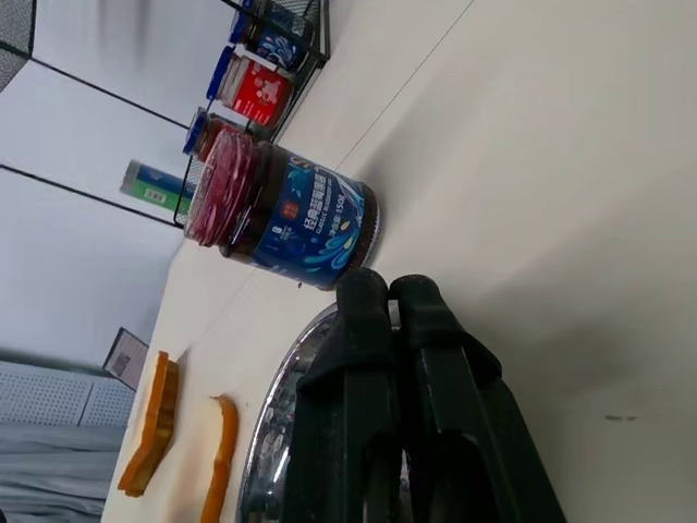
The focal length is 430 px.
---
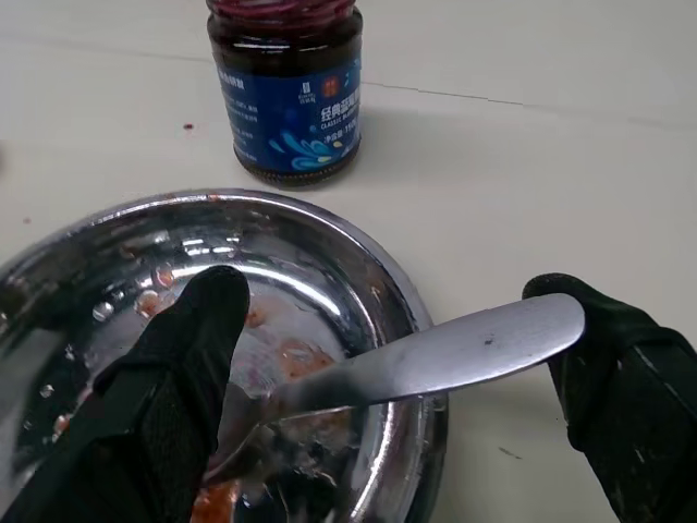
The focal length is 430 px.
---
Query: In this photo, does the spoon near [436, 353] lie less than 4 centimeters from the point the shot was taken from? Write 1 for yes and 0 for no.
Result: 0
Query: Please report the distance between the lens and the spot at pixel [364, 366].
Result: 8.7 centimeters
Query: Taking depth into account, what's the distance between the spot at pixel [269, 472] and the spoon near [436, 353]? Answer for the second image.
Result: 6.7 centimeters
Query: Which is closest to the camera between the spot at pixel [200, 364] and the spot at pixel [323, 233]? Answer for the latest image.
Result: The spot at pixel [200, 364]
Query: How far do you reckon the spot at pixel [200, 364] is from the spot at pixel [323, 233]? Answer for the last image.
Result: 8.2 centimeters
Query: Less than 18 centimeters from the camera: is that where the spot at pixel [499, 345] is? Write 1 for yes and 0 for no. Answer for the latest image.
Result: 1
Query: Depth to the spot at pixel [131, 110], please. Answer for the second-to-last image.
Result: 69.9 centimeters
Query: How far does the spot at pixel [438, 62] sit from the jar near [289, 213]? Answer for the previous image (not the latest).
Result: 11.0 centimeters
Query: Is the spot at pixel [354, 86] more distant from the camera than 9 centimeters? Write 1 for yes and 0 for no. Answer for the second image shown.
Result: 1
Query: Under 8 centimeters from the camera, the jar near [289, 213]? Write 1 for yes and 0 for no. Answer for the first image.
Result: 0
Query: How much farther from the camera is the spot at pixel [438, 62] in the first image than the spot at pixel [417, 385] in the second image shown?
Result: 13.6 centimeters
